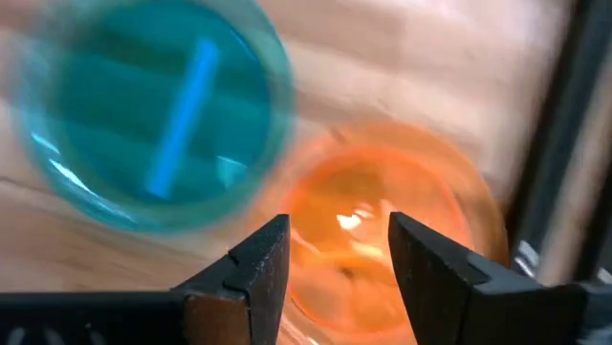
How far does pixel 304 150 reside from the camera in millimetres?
197

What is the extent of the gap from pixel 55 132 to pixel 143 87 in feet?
0.197

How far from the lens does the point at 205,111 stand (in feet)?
0.630

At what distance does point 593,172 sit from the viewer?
209 mm

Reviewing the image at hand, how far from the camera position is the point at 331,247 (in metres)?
0.202

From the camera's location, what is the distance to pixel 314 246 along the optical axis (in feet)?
0.660

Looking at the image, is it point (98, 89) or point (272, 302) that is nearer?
point (272, 302)

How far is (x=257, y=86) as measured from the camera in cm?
19.3

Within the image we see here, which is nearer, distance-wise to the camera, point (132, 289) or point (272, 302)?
point (272, 302)

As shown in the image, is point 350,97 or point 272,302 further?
point 350,97

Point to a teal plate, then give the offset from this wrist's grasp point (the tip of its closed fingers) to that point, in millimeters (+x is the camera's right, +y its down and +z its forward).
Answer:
[143,116], offset (-115, -53, 81)

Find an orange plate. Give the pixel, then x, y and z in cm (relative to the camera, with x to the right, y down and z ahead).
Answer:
(367,196), at (3.5, 1.6, 20.1)

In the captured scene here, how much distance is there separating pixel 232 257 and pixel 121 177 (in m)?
0.157

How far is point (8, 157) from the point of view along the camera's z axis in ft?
0.611

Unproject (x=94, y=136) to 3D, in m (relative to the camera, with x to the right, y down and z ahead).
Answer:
(-0.135, -0.022, 0.189)

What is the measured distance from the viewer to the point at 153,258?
195 millimetres

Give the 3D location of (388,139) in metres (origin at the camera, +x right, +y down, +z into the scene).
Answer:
(0.048, -0.021, 0.200)

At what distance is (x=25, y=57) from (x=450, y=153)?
0.268m

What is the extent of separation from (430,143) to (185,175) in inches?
6.21
